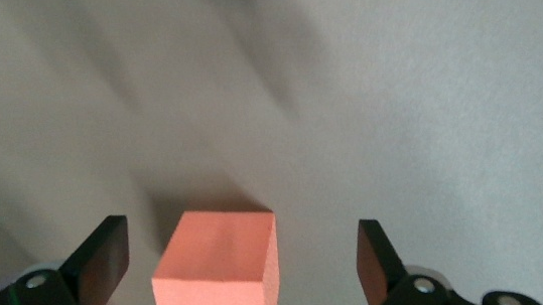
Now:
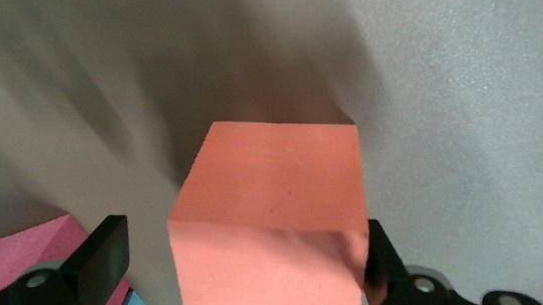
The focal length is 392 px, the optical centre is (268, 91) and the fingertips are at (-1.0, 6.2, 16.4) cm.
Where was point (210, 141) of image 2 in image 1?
[181, 226]
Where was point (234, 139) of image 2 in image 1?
[196, 224]
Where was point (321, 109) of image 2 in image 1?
[252, 204]
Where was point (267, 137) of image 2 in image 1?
[216, 222]
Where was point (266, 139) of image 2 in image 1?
[215, 224]
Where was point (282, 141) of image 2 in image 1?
[225, 225]
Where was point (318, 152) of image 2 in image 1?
[246, 232]
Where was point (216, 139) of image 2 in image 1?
[184, 224]
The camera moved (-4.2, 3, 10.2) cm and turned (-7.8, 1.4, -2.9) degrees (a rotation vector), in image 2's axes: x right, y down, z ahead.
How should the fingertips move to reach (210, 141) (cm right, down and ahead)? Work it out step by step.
Match in image 1: (181, 226)
Lens distortion: small
Without the rotation = (181, 226) rotated by (7.8, -1.4, 2.9) degrees = (169, 165)
Disparity in x = 169 - 210 = -41 px
Pixels from centre = 169 - 268 = -99 px
Depth = (focal length * move right - pixels from centre * move ahead) / disparity = (392 * (-4.2) - (-99) * 10.2) / (-41) = (-1646.4 - (-1009.8)) / (-41) = -636.6 / (-41) = 15.5 cm
Right of the camera = (x - centre x) * depth / focal length = (210 - 268) * 15.5 / 392 = -2.3 cm
Down from the camera = (y - centre y) * depth / focal length = (141 - 91) * 15.5 / 392 = 2.0 cm
Offset = (right, down, depth) - fingertips = (-2.3, 2.0, 15.5) - (-1.0, 6.2, 16.4) = (-1.3, -4.2, -0.9) cm
If I closed now, would that point be between the fingertips? no
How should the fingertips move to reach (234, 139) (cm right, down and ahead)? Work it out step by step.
Match in image 1: (196, 224)
Lens distortion: small
Without the rotation = (196, 224) rotated by (7.8, -1.4, 2.9) degrees = (184, 163)
Disparity in x = 184 - 234 = -50 px
Pixels from centre = 184 - 268 = -84 px
Depth = (focal length * move right - pixels from centre * move ahead) / disparity = (392 * (-4.2) - (-84) * 10.2) / (-50) = (-1646.4 - (-856.8)) / (-50) = -789.6 / (-50) = 15.8 cm
Right of the camera = (x - centre x) * depth / focal length = (234 - 268) * 15.8 / 392 = -1.4 cm
Down from the camera = (y - centre y) * depth / focal length = (139 - 91) * 15.8 / 392 = 1.9 cm
Offset = (right, down, depth) - fingertips = (-1.4, 1.9, 15.8) - (-1.0, 6.2, 16.4) = (-0.4, -4.3, -0.6) cm
If I closed now, would that point be between the fingertips? no
